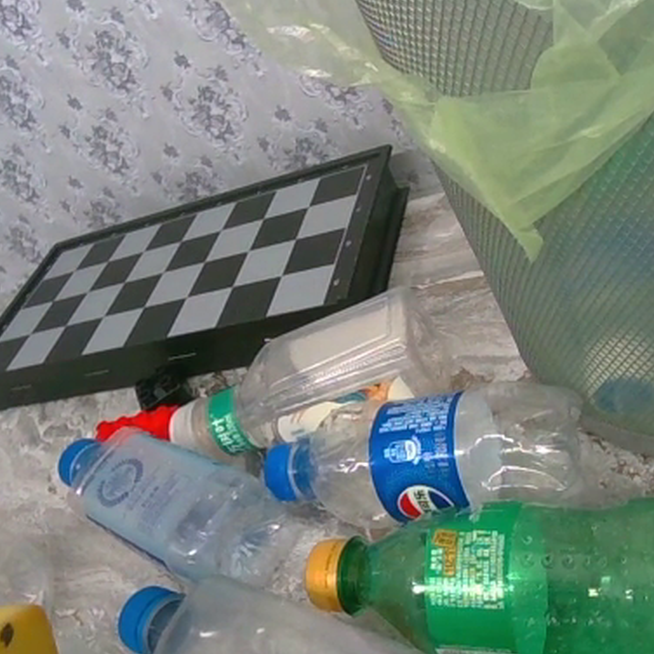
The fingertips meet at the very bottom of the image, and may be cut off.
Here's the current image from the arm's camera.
**Do I correct left or right to get aligned with the yellow cap near (322, 566)?**
Aligning the TCP with the yellow cap near (322, 566) requires a shift to the left.

**Horizontally speaking, is the blue label near (411, 449) right of the tool tip? Write 1 for yes and 0 for no.**
1

**The green bottle near (501, 585) within 8.3 cm of the fingers' ends? Write 1 for yes and 0 for no.**
0

**How far sideways must you move the gripper to be aligned with the blue cap near (145, 614) in cm?**
The lateral shift required before the jaws line up with the blue cap near (145, 614) is 10.6 cm to the left.

**Need depth of the blue cap near (145, 614) from the camera. Use cm.**
From where the picture was taken, the blue cap near (145, 614) is about 30.3 cm away.

